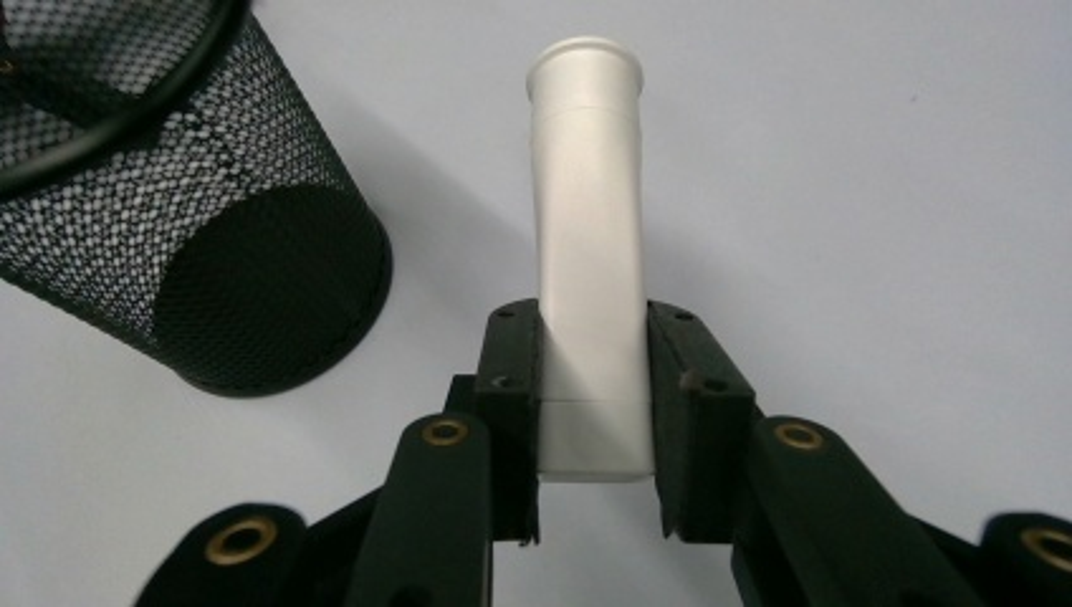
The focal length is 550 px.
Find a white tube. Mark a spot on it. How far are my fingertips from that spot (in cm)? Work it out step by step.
Where the fingertips would meet: pixel (578, 335), depth ~ 11.2 cm
White tube: pixel (585, 82), depth ~ 13.5 cm
Forward = object depth - fingertip depth = 13.5 - 11.2 = 2.3 cm
Right of the fingertips ~ 0.3 cm
Down from the fingertips ~ -6.1 cm
Straight-line distance = sqrt(forward**2 + right**2 + down**2) = sqrt(2.3**2 + 0.3**2 + (-6.1)**2) = 6.5 cm
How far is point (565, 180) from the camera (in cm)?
11.9
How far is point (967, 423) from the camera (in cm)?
14.7
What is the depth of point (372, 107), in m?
0.233
